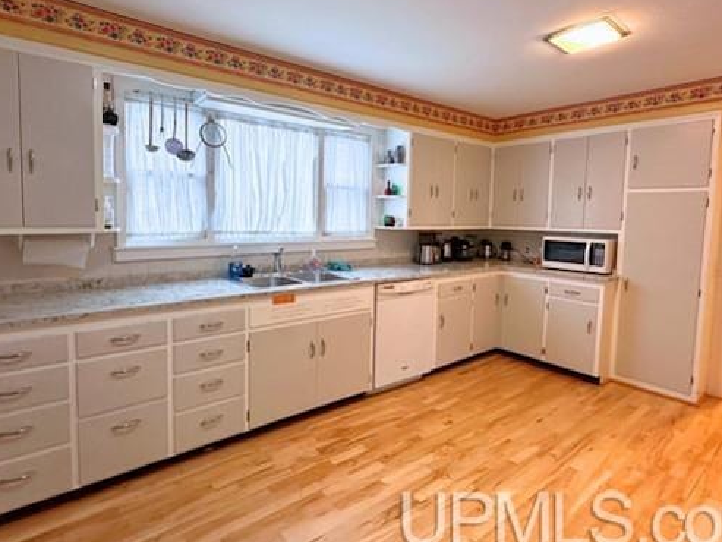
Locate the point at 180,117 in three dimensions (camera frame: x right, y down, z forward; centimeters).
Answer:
(-124, -105, 274)

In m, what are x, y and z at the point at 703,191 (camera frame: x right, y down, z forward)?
(2.57, -0.62, 3.30)

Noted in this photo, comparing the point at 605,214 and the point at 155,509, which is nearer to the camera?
the point at 155,509

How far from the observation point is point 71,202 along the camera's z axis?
2.13 metres

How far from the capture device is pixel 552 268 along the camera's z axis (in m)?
4.18

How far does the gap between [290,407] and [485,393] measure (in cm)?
164

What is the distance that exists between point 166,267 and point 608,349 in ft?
12.1

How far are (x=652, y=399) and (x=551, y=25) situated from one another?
3.00m

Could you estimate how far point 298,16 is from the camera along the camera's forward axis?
2.24 metres

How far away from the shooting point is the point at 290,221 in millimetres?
3459

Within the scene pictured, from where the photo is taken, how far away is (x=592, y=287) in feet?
12.2

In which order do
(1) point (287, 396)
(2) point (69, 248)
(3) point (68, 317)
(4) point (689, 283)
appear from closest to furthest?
(3) point (68, 317)
(2) point (69, 248)
(1) point (287, 396)
(4) point (689, 283)

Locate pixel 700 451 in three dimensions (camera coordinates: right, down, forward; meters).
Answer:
(2.11, 1.12, 2.86)

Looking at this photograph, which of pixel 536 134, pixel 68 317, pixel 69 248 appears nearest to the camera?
pixel 68 317

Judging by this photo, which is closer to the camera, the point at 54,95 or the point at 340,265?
the point at 54,95

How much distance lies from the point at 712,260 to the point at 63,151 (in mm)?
4475

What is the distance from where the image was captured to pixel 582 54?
9.03ft

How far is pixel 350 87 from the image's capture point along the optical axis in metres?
3.39

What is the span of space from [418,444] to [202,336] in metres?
1.50

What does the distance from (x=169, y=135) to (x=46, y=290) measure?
3.97ft

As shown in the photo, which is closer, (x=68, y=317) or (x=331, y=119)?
(x=68, y=317)

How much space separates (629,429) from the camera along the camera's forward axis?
10.2 ft

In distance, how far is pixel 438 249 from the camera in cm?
445
